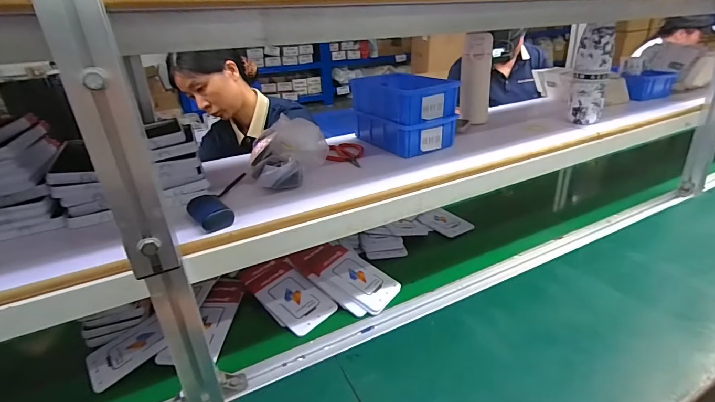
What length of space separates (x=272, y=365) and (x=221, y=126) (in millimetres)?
810

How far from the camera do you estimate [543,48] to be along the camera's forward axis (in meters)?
1.56

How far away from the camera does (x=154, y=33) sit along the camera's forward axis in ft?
1.17

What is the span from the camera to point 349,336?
0.62 meters

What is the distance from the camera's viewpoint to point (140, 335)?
60.5 cm

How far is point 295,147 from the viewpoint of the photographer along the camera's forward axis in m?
0.57

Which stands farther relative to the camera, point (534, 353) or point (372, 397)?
point (534, 353)

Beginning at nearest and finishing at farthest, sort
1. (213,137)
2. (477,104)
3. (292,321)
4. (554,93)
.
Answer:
(292,321) < (477,104) < (554,93) < (213,137)

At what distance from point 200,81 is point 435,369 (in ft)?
2.83

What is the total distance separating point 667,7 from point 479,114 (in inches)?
75.83

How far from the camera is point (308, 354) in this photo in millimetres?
590

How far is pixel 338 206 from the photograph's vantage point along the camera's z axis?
0.54 metres

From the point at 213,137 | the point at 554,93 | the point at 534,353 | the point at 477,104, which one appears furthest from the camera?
the point at 213,137

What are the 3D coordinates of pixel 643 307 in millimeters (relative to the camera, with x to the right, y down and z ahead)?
(469, 175, 626)

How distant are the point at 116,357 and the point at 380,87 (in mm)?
600

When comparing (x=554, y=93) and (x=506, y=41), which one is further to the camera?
(x=506, y=41)

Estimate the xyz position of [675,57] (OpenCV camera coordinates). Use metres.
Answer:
(0.873, -0.393, 1.024)

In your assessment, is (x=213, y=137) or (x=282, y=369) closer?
(x=282, y=369)

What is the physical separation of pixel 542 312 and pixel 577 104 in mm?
468

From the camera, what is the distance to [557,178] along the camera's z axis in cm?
131.4

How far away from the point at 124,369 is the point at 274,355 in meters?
0.21

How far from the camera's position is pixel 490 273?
731 millimetres

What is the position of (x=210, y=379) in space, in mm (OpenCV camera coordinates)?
(-190, 230, 502)
